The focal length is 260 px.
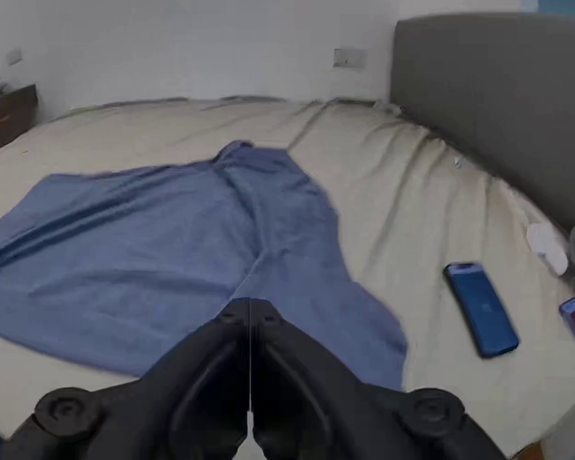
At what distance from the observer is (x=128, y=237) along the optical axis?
0.355 meters

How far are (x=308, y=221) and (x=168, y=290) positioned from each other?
23.6cm

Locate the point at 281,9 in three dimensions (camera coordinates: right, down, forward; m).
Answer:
(0.011, -1.089, 1.004)

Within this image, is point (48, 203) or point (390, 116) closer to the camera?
point (48, 203)

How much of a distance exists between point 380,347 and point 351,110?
1128mm

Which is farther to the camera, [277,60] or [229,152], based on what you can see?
[277,60]

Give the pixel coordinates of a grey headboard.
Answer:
(528, 126)

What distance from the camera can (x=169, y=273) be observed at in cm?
31.2

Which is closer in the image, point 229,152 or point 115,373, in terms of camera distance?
point 115,373

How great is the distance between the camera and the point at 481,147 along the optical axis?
0.678 m

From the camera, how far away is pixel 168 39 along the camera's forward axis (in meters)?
1.032

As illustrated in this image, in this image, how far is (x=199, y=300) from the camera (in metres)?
0.286

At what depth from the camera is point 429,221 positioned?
17.39 inches

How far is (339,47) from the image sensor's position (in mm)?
1149

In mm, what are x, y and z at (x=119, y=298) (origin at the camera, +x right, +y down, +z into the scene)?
(-196, 89, 269)

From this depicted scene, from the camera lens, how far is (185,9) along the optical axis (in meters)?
0.942

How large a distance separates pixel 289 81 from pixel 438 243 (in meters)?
1.199

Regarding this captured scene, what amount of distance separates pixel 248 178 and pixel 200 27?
111.4cm
